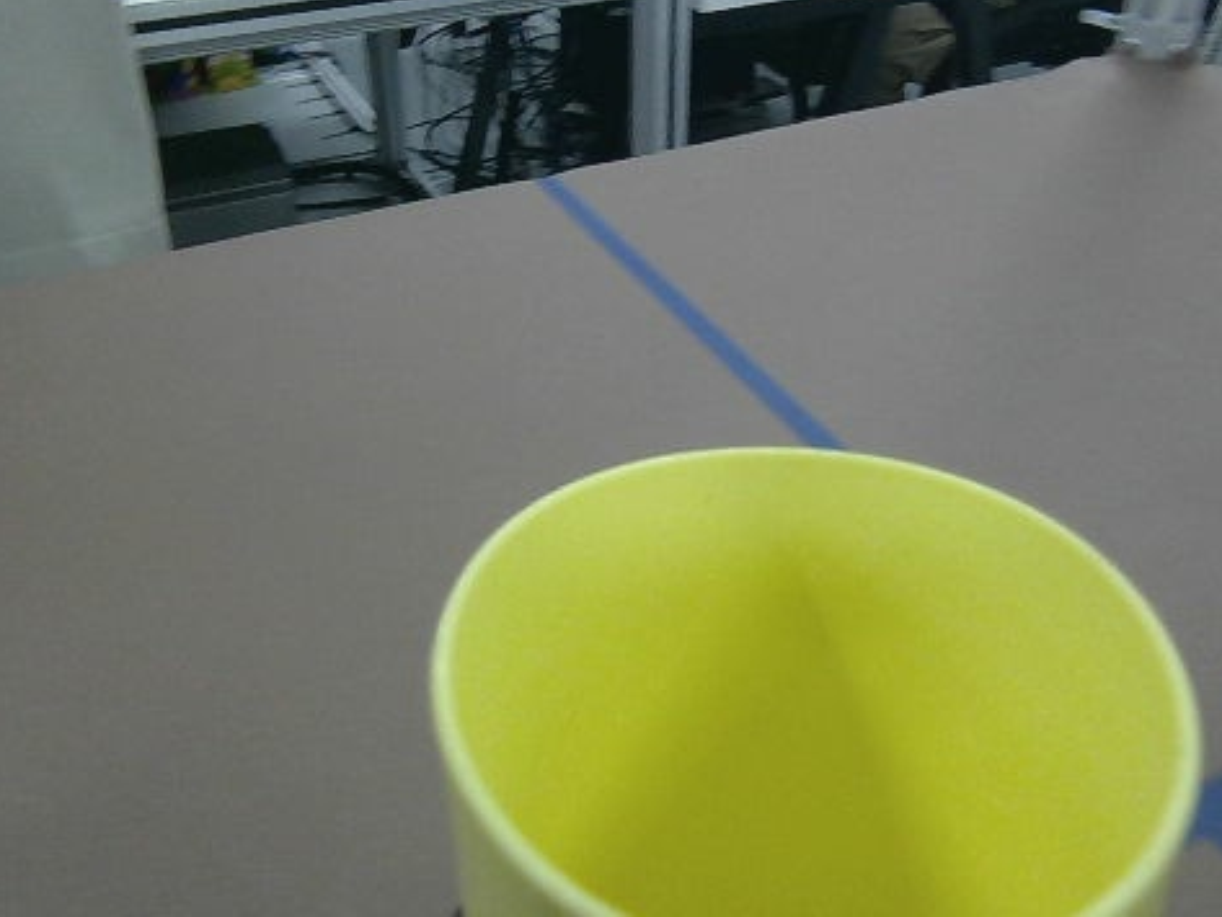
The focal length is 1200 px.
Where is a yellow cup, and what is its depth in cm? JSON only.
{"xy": [667, 709], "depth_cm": 15.6}
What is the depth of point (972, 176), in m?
0.57
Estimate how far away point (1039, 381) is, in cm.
42.0
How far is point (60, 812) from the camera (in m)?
0.27
